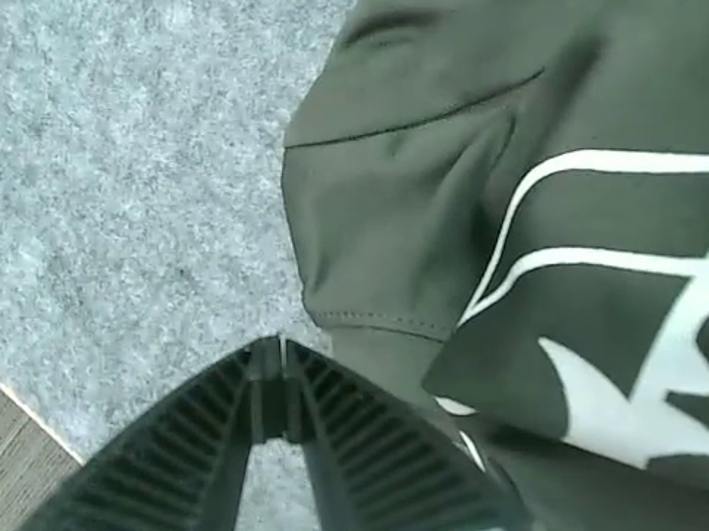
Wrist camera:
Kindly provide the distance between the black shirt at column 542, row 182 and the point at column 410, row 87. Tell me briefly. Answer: ~2.6 inches
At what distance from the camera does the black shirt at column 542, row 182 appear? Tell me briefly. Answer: It's about 4.9 inches away.
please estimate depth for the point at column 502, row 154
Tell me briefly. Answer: It's 6.8 inches away.
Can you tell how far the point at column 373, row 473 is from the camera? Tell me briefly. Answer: 3.7 inches, roughly.
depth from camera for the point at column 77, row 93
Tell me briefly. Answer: The camera is 8.2 inches from the point at column 77, row 93.
